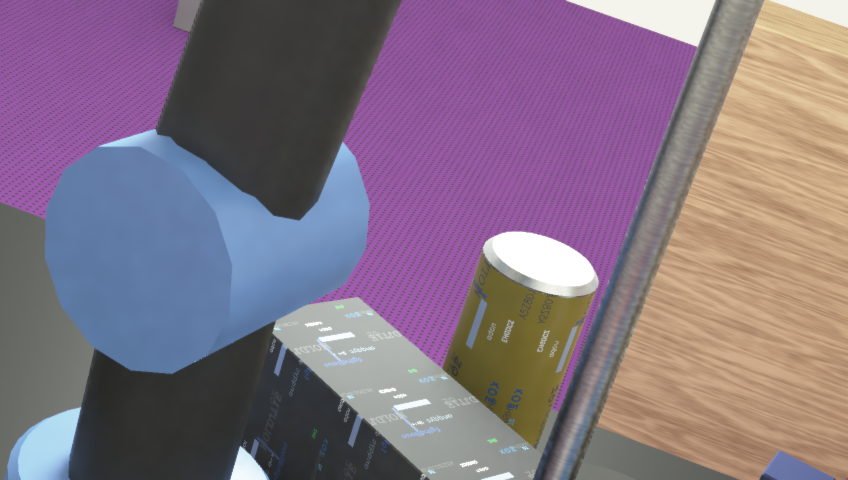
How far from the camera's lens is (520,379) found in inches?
35.22

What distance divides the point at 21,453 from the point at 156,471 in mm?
76

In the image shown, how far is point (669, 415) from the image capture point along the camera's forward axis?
2694mm

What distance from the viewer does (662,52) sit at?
5.031 metres

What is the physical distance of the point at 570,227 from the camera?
362.5 cm

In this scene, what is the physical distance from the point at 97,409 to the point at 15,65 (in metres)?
2.945

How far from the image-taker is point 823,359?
8.525 feet

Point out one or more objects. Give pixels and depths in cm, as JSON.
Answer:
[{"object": "can", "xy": [521, 327], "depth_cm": 88.1}]

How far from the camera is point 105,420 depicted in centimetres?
72.2

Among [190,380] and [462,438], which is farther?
[462,438]

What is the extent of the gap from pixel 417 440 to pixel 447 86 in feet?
11.321

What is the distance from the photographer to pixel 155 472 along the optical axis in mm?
724

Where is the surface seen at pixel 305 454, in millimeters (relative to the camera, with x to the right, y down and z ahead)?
(-60, 108, 830)

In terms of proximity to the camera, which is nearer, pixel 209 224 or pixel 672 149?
pixel 672 149

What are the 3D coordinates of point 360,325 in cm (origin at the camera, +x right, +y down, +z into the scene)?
(-3.4, 4.5, 87.7)

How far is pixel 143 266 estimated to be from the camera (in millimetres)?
668

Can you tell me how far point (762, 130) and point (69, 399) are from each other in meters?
1.778

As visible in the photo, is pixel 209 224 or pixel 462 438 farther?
pixel 462 438
